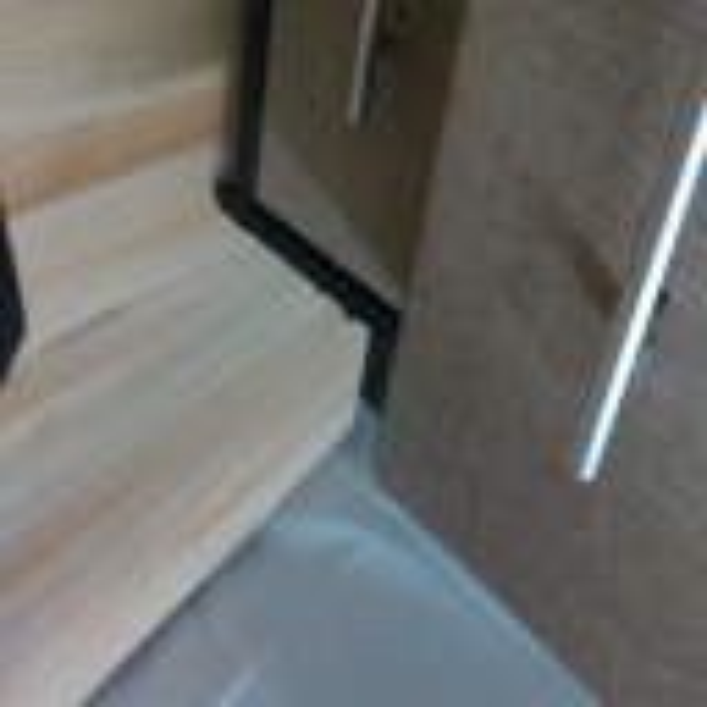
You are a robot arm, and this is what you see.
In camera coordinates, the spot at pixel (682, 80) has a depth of 9.6 inches.
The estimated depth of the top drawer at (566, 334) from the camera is 11.3 inches.
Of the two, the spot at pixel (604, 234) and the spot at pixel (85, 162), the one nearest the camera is the spot at pixel (604, 234).
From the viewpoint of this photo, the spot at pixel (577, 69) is 10.5 inches away.
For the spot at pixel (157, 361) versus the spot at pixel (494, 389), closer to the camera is the spot at pixel (494, 389).
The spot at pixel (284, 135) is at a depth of 19.3 inches.
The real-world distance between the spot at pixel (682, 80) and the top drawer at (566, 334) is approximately 3.3 inches.
